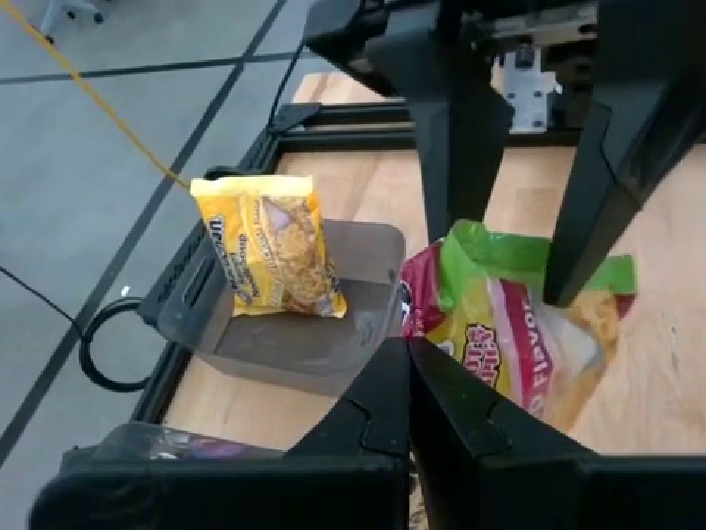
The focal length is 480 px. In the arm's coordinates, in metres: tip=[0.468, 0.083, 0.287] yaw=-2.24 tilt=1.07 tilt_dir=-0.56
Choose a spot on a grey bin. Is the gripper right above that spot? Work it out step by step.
Grey bin: pixel (302, 327)
Going straight down, the gripper lands: below the picture
Offset right in the picture ≈ -0.123 m
Offset up in the picture ≈ 0.205 m
Picture right, in the arm's axes = (cos(yaw), sin(yaw)) = (cos(-2.24), sin(-2.24)) = (-0.620, -0.784)
Picture up, in the arm's axes = (-sin(yaw), cos(yaw)) = (0.784, -0.620)
Move = offset right * picture right + offset up * picture up = -0.123 * (-0.620, -0.784) + 0.205 * (0.784, -0.620) = (0.237, -0.031) m
New position = tip + move = (0.468, 0.083) + (0.237, -0.031) = (0.705, 0.052) m
Length of the move = sqrt(0.237^2 + (-0.031)^2) = 0.239 m
Lined up (within 0.02 m)? 0.239 >= 0.02, so no
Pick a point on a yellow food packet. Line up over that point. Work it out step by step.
Yellow food packet: pixel (268, 242)
Going straight down, the gripper lands: below the picture
Offset right in the picture ≈ -0.128 m
Offset up in the picture ≈ 0.234 m
Picture right, in the arm's axes = (cos(yaw), sin(yaw)) = (cos(-2.24), sin(-2.24)) = (-0.620, -0.784)
Picture up, in the arm's axes = (-sin(yaw), cos(yaw)) = (0.784, -0.620)
Move = offset right * picture right + offset up * picture up = -0.128 * (-0.620, -0.784) + 0.234 * (0.784, -0.620) = (0.263, -0.045) m
New position = tip + move = (0.468, 0.083) + (0.263, -0.045) = (0.731, 0.038) m
Length of the move = sqrt(0.263^2 + (-0.045)^2) = 0.267 m
Lined up before the move (within 0.02 m)? 0.267 >= 0.02, so no
